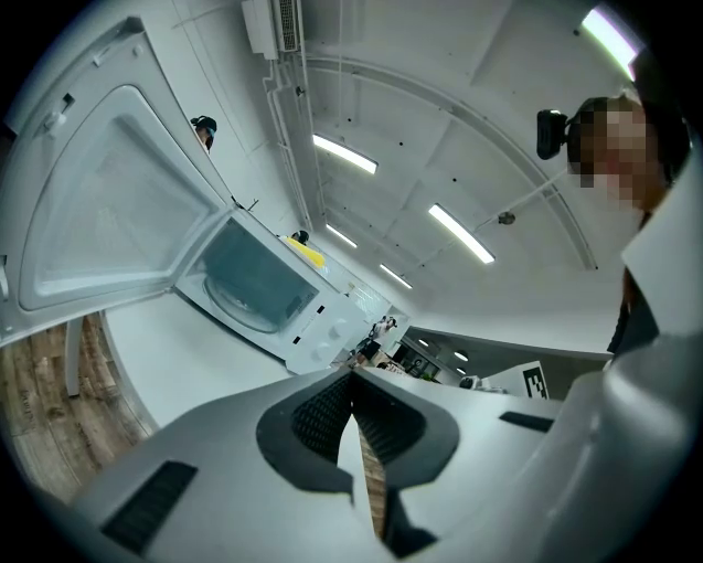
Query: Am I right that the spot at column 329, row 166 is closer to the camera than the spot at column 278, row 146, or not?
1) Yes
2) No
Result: 2)
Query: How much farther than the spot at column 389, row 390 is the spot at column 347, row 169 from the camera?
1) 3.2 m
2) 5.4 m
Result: 1)
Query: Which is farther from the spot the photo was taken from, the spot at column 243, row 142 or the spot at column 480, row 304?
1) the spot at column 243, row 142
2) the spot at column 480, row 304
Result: 2)
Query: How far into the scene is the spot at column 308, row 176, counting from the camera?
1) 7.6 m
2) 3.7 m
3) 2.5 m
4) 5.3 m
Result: 2)
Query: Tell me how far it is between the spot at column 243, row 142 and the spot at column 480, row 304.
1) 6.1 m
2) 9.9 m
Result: 1)
